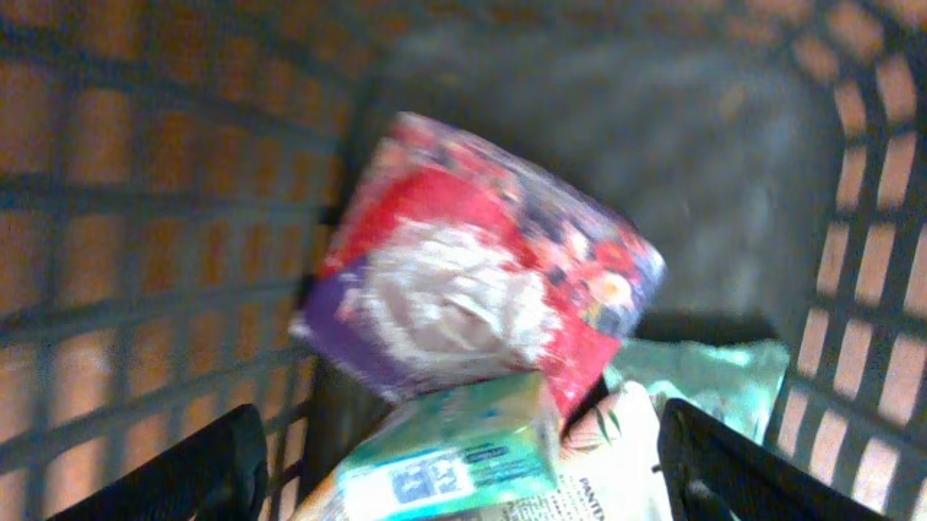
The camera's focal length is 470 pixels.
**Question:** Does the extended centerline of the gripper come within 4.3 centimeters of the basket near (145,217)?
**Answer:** No.

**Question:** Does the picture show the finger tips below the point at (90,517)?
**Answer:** No.

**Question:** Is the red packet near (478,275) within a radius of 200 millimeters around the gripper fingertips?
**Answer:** Yes.

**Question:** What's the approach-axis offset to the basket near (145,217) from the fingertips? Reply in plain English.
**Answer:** The fingertips would draw even with the basket near (145,217) after a forward move of 7 centimeters.

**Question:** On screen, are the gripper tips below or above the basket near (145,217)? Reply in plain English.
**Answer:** The gripper tips appear below the basket near (145,217) in the camera image.

